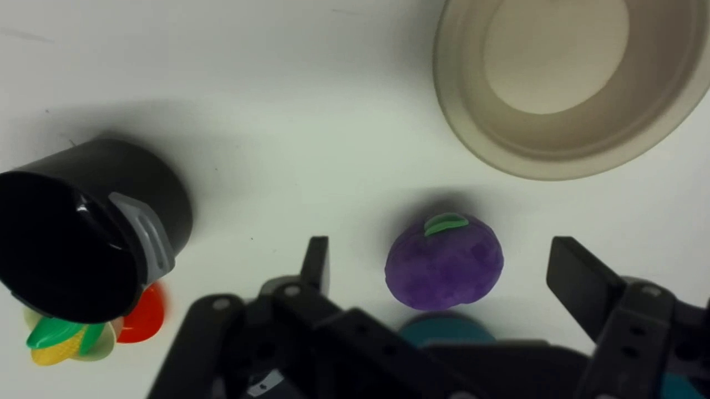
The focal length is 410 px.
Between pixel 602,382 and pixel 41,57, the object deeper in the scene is pixel 41,57.
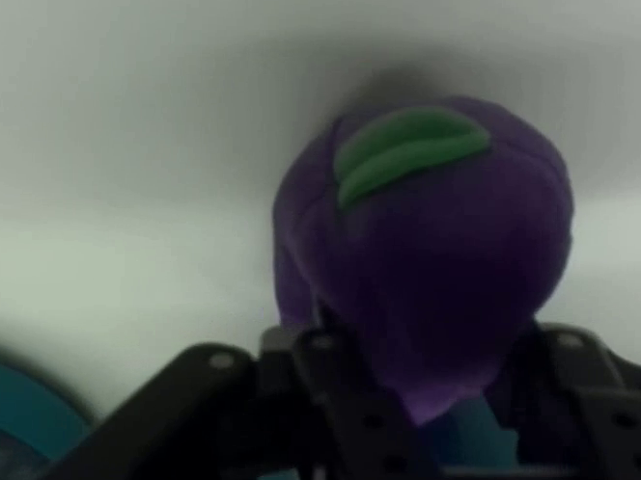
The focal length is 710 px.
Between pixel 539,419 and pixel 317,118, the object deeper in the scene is pixel 317,118.
